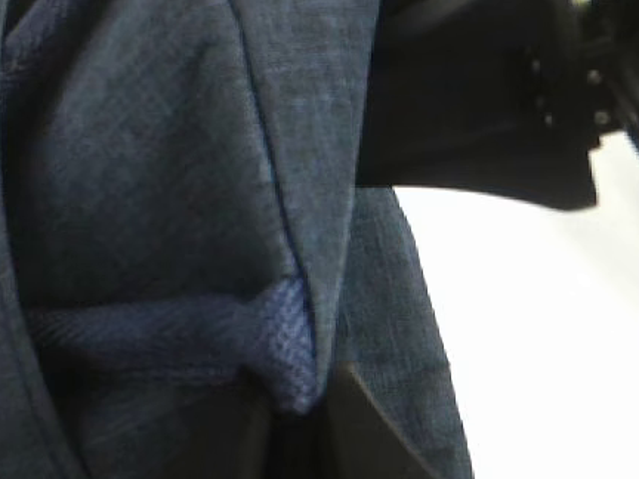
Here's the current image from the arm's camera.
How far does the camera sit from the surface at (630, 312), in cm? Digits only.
45.9

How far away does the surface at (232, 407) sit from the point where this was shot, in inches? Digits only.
3.9

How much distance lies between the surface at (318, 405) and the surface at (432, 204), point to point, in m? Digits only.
0.340

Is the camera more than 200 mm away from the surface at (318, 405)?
No

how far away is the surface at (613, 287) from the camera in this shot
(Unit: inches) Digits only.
18.2

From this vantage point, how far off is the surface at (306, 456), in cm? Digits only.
9.1

